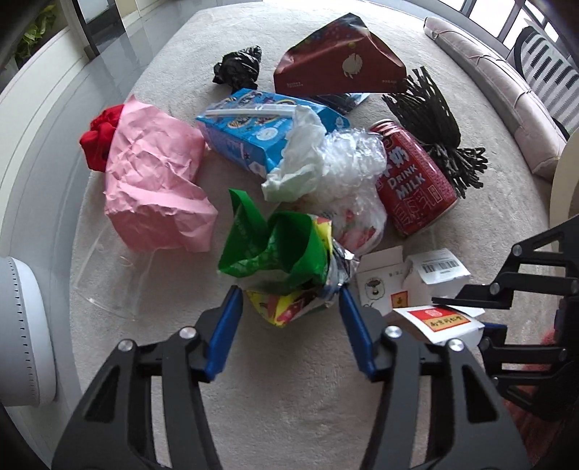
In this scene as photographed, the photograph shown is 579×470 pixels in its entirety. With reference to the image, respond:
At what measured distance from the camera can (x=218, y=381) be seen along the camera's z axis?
0.479 ft

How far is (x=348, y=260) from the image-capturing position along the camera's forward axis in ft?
0.367

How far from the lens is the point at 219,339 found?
0.249ft

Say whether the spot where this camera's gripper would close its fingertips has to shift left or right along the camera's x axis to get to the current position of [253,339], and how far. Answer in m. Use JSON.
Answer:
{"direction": "left", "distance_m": 0.029}

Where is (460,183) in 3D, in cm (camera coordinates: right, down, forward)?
(16.6, -5.2, 16.6)

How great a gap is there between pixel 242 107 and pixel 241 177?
6.5cm

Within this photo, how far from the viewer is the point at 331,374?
0.500ft

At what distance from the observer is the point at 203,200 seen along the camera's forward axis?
0.524 ft

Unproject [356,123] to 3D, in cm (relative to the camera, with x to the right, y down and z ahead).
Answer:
(7.7, -13.2, 22.9)

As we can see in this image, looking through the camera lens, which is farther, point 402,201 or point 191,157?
point 191,157

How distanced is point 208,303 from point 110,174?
12.4cm

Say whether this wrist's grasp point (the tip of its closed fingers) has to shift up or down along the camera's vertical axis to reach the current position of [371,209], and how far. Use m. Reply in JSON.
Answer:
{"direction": "up", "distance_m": 0.053}

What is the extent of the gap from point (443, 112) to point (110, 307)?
393 millimetres

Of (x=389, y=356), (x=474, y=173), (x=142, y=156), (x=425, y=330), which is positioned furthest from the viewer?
(x=474, y=173)

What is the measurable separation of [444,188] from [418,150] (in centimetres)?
3.6

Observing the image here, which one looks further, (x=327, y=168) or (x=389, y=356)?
(x=327, y=168)

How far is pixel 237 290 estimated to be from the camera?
10.8 centimetres

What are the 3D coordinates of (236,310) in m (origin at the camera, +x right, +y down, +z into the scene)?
(-0.026, 0.036, 0.102)

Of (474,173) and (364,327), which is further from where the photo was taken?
(474,173)

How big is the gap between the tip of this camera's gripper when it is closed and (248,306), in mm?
53

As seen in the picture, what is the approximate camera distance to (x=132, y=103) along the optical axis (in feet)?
0.412

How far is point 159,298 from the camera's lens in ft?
0.537

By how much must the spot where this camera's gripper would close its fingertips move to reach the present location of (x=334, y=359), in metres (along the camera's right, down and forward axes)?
(0.035, 0.064, 0.026)

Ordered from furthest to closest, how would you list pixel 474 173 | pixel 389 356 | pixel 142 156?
1. pixel 474 173
2. pixel 142 156
3. pixel 389 356

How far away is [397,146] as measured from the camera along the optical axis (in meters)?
0.148

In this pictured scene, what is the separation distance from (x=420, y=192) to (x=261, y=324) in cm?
15.8

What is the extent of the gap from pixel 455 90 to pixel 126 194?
0.562m
